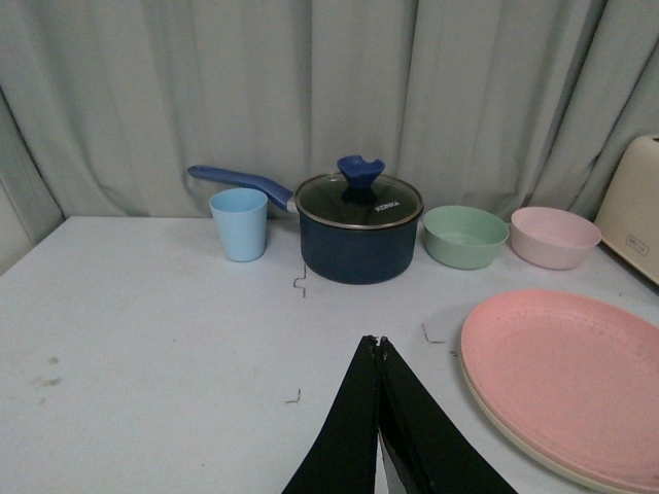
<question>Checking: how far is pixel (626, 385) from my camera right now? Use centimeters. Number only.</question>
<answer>38.8</answer>
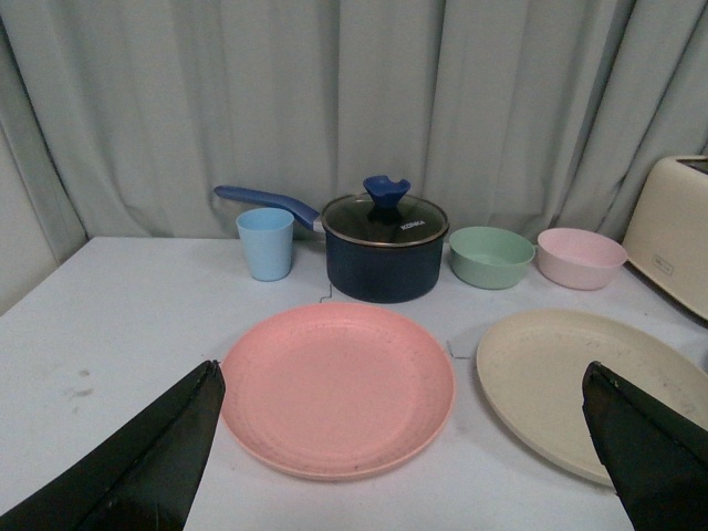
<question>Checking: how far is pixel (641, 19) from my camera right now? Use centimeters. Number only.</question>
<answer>52.3</answer>
